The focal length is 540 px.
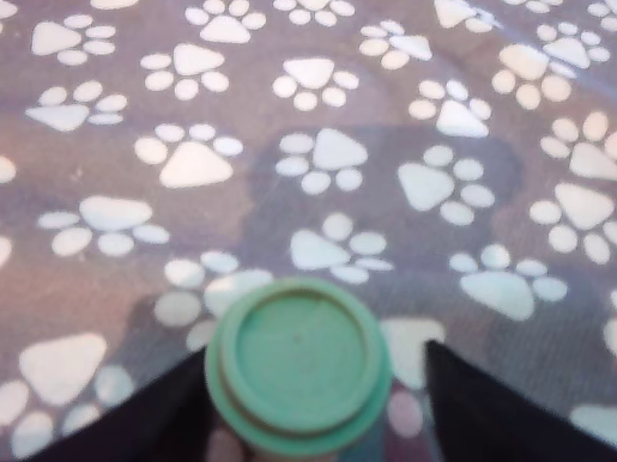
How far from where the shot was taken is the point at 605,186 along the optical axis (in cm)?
19.5

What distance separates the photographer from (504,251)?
17.3cm

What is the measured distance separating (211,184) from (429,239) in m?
0.072

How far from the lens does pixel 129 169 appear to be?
6.89 inches

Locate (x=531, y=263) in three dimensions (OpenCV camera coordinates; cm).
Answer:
(6.9, 1.0, 17.1)

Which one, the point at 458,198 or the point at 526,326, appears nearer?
the point at 526,326

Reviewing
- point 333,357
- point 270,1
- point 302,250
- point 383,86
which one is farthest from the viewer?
point 270,1

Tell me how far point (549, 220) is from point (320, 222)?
0.250ft

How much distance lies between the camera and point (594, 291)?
0.163 meters

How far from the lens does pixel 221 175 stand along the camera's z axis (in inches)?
7.01

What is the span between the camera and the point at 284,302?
0.109 metres

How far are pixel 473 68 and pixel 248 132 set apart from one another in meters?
0.099

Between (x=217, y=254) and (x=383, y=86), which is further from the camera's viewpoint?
(x=383, y=86)

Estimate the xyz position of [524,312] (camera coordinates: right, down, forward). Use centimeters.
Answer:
(6.1, 2.3, 15.6)

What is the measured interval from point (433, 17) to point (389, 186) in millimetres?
102

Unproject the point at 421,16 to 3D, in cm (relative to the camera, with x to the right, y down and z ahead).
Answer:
(4.9, -9.5, 24.3)

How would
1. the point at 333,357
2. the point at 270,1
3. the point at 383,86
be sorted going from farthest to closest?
the point at 270,1
the point at 383,86
the point at 333,357

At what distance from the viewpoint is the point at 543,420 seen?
0.091 metres

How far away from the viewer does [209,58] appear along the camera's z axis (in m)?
0.213

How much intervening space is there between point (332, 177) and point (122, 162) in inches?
2.72

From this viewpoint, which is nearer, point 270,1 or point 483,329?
point 483,329

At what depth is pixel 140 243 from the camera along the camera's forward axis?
156 millimetres
